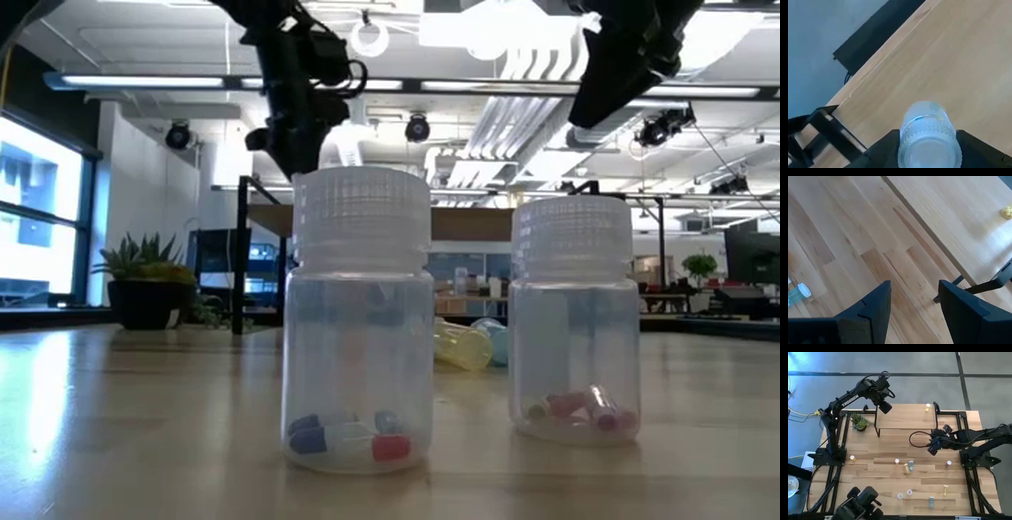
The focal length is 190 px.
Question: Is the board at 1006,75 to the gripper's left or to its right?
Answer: Right.

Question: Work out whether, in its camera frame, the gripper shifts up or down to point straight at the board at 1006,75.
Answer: Up.

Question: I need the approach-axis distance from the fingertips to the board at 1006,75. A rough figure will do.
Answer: Roughly 2 in.

